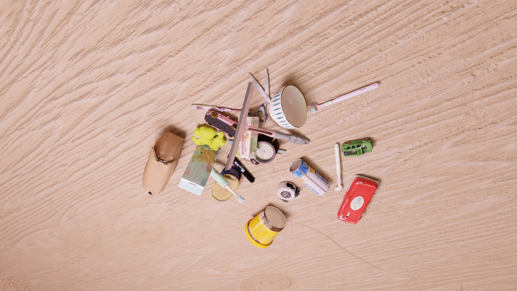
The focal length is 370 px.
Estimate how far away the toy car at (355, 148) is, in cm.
107.4
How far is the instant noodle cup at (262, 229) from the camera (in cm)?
132.6
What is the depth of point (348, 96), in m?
0.98
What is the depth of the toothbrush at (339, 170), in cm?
114.7
